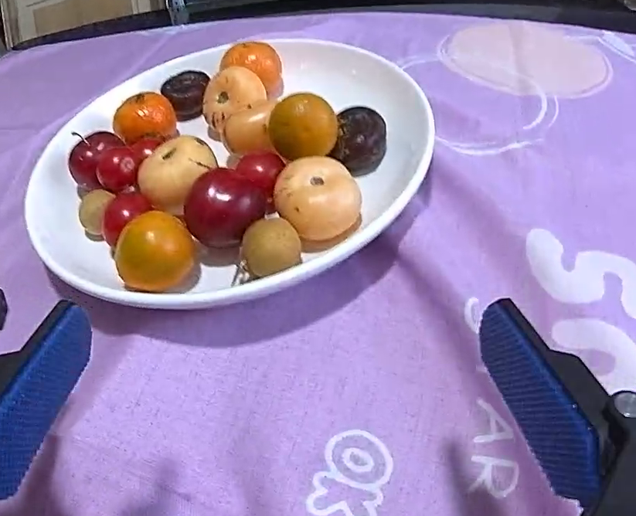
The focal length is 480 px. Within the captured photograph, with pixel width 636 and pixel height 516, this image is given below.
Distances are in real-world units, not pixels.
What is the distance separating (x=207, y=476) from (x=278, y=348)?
67mm

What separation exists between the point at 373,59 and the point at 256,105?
0.323ft

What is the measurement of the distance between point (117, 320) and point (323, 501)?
13.8cm

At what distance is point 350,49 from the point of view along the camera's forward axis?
32.2cm

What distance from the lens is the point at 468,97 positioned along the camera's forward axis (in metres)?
0.33

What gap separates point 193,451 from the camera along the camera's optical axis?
184 mm

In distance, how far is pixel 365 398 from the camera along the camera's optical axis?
0.635 ft

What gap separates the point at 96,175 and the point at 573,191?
11.37 inches

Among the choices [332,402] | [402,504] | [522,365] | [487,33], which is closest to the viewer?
[522,365]

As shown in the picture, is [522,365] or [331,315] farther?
[331,315]

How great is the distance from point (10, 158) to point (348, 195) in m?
0.30

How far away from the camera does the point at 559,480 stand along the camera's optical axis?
0.08 metres

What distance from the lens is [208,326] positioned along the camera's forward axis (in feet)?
0.73

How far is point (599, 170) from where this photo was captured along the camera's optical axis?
261 millimetres

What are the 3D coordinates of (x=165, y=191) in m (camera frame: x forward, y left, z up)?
(0.243, 0.081, 0.034)

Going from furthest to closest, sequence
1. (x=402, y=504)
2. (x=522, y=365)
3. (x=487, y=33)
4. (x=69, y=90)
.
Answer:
(x=69, y=90) → (x=487, y=33) → (x=402, y=504) → (x=522, y=365)

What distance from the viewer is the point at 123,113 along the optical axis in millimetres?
291

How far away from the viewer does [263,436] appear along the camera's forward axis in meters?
0.19

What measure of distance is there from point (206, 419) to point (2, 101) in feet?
1.61

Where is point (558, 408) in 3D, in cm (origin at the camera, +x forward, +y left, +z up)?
(8.0, -4.6, -3.0)

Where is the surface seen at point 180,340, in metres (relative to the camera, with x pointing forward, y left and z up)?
(0.220, 0.065, -0.041)

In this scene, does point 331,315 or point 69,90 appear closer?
point 331,315

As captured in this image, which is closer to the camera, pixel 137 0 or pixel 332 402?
pixel 332 402
